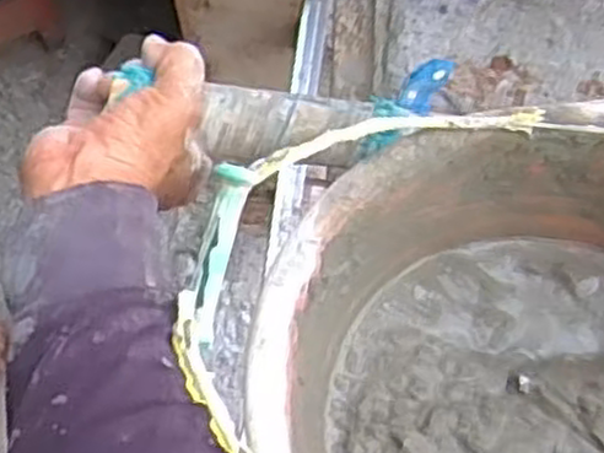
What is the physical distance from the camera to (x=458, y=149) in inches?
17.15

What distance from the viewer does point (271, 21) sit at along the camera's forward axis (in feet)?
2.950

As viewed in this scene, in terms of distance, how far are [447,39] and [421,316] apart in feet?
0.682

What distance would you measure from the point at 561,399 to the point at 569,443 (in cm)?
2.2

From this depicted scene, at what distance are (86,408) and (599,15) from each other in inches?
16.81

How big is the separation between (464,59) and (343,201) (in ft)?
0.727

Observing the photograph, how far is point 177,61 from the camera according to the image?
484 millimetres

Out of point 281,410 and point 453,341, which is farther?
point 453,341

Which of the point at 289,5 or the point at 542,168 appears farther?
the point at 289,5

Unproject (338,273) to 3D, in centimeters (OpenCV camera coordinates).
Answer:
(1.8, 2.3, 45.7)

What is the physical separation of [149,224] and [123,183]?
0.023m

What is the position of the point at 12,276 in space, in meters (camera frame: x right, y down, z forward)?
(-0.133, 0.023, 0.424)

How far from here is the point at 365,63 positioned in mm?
675

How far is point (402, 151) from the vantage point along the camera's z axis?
1.419 ft

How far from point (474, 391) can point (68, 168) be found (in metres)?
0.231

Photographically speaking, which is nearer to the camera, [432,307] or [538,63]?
[432,307]

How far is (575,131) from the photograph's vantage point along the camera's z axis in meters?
0.428

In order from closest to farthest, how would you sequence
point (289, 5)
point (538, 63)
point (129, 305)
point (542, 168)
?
point (129, 305)
point (542, 168)
point (538, 63)
point (289, 5)

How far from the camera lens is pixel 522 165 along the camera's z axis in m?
0.456

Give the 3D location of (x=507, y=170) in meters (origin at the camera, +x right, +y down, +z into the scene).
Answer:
(0.101, -0.028, 0.459)

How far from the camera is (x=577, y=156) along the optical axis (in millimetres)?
443

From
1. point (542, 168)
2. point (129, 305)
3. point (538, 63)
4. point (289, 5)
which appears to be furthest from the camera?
point (289, 5)

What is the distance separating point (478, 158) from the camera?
1.461ft
